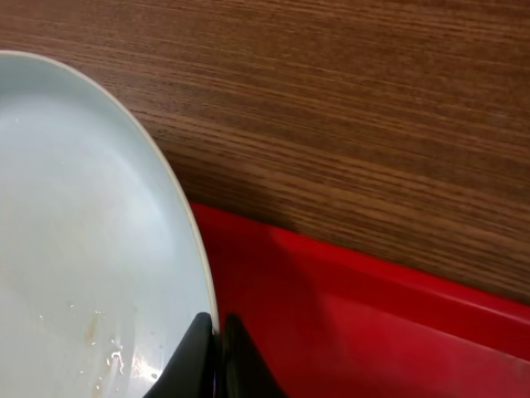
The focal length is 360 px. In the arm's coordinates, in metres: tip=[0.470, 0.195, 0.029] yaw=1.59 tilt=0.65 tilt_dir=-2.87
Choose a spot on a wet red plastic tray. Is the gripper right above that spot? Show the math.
Wet red plastic tray: pixel (367, 330)
Spot straight below the gripper: (235, 313)
Error right in the image ≈ 0.044 m
Error up in the image ≈ -0.004 m
Image right, in the arm's axes = (cos(yaw), sin(yaw)) = (cos(1.59), sin(1.59)) = (-0.019, 1.000)
Image up, in the arm's axes = (-sin(yaw), cos(yaw)) = (-1.000, -0.019)
Move = error right × image right + error up × image up = 0.044 × (-0.019, 1.000) + (-0.004) × (-1.000, -0.019) = (0.003, 0.044) m
New position = tip + move = (0.470, 0.195) + (0.003, 0.044) = (0.473, 0.239) m
Distance to move = √(0.003² + 0.044²) = 0.044 m
Lined up (within 0.02 m)? 0.044 ≥ 0.02, so no
